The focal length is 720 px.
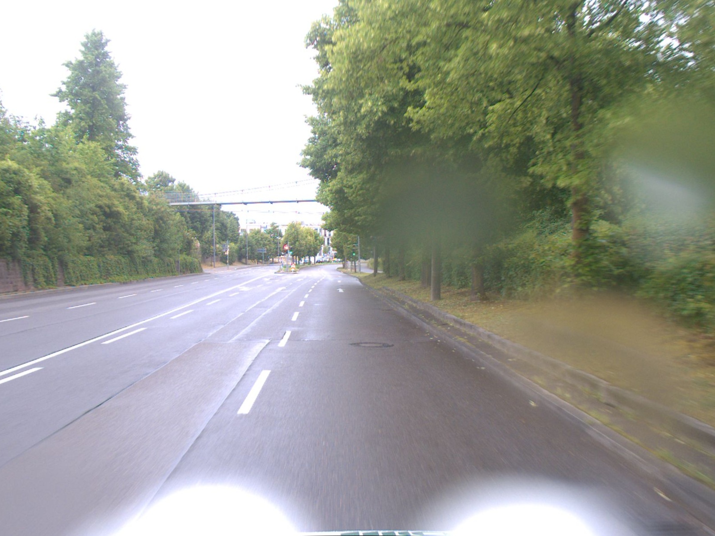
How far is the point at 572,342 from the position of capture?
1048 cm

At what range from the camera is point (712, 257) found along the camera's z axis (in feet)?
27.7

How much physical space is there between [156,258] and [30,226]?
24.6 metres

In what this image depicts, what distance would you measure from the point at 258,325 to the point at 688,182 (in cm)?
1626

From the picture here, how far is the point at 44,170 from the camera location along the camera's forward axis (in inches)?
1436

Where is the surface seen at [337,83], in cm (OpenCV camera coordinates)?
(-32, -281, 1152)

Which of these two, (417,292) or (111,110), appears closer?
(417,292)

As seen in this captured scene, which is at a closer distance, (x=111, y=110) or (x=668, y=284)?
(x=668, y=284)

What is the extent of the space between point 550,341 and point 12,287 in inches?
915

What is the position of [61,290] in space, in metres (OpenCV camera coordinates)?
(-12.88, 0.93, 31.50)

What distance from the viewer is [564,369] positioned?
875 centimetres

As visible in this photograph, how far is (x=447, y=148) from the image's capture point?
1737 cm

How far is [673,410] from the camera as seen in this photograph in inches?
238

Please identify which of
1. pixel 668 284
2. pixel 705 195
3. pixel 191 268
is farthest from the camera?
pixel 191 268

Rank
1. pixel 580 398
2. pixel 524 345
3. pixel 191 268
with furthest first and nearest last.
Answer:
pixel 191 268 > pixel 524 345 > pixel 580 398

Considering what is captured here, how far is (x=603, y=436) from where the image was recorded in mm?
6263

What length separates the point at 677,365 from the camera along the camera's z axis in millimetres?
7691

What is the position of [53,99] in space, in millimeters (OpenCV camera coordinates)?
(-26736, -14142, 63431)

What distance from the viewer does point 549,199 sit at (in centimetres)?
1896

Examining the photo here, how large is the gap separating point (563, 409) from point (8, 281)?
2543 centimetres

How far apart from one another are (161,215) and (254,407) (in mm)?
50273

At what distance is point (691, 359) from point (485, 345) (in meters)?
4.78
